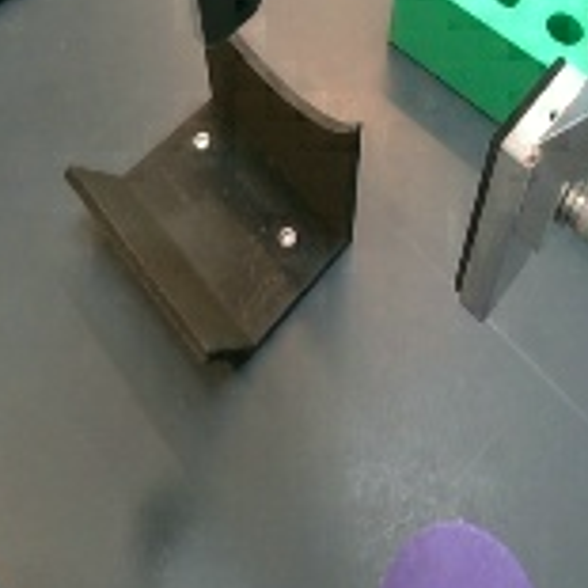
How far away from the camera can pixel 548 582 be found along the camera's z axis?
27.1 centimetres

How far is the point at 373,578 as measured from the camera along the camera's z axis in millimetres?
274

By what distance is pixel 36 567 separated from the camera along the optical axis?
0.920ft

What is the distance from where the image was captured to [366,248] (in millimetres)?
342

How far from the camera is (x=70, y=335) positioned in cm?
32.5

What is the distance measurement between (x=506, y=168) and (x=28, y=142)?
1.138ft

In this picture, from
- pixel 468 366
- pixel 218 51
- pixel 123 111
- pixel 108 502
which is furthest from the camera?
pixel 123 111

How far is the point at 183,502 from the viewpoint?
290 millimetres

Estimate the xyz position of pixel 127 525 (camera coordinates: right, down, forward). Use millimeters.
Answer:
(-78, 81, 286)

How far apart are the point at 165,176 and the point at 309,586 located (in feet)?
0.632

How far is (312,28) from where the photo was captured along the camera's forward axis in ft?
1.357

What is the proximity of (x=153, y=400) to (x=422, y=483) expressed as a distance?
139 mm

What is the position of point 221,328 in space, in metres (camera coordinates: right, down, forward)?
(-0.036, 0.013, 0.302)

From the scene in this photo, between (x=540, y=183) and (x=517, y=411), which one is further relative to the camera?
(x=517, y=411)

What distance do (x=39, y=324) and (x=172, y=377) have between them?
0.079 meters

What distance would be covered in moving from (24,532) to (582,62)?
34.6 centimetres

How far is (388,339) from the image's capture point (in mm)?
319

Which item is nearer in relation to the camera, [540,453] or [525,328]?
[540,453]

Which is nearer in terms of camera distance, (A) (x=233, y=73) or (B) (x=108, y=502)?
(B) (x=108, y=502)

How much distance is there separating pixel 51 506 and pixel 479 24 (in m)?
0.306

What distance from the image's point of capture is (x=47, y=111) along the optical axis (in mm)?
389

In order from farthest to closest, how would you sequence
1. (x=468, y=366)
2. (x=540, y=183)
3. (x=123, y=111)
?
(x=123, y=111), (x=468, y=366), (x=540, y=183)

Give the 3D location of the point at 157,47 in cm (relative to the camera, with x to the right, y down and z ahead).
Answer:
(-9.5, -13.0, 40.9)
